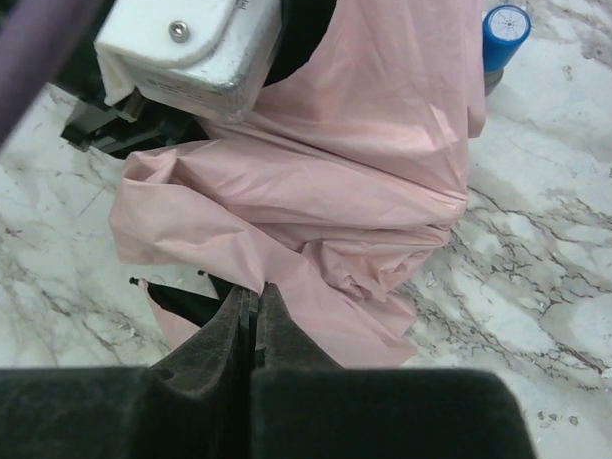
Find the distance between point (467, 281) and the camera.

29.9 centimetres

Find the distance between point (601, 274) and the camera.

29.7 centimetres

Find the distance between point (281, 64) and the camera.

15.6 centimetres

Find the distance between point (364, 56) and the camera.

18.3 centimetres

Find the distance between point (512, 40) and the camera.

26.2 centimetres

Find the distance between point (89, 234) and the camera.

31.7 centimetres

